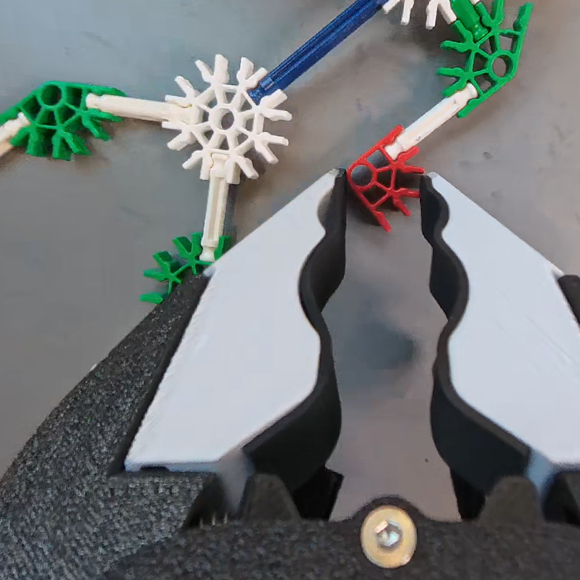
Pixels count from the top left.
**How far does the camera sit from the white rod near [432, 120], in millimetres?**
Somewhere near 135 mm.

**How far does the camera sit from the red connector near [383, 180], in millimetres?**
Somewhere near 147 mm.

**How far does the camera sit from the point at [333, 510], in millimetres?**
Somewhere near 172 mm.

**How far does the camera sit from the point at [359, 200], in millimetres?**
Somewhere near 152 mm.

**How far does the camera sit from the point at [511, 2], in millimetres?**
Somewhere near 131 mm.

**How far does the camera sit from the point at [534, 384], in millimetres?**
Somewhere near 70 mm.

